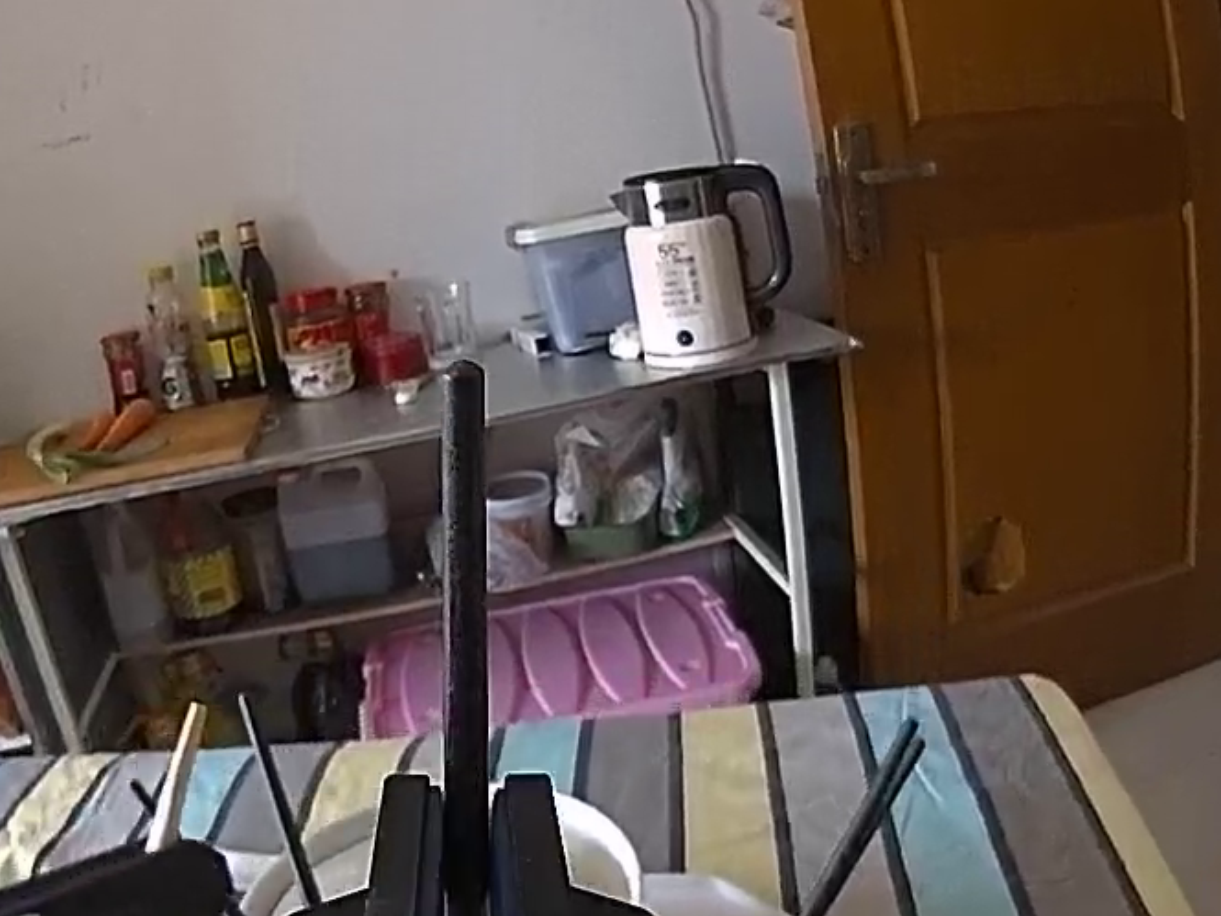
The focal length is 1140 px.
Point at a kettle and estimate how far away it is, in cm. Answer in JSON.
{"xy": [700, 301], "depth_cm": 133.6}
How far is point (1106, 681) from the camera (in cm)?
168.1
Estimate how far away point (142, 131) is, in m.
1.642
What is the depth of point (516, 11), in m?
1.628
